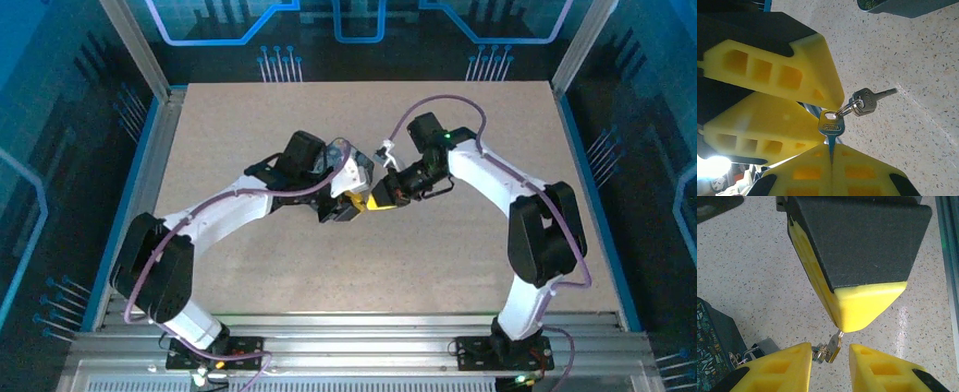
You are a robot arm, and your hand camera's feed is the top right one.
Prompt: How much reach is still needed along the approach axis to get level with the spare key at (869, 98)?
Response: The spare key at (869, 98): 2.5 cm.

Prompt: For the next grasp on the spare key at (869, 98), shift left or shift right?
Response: That's right.

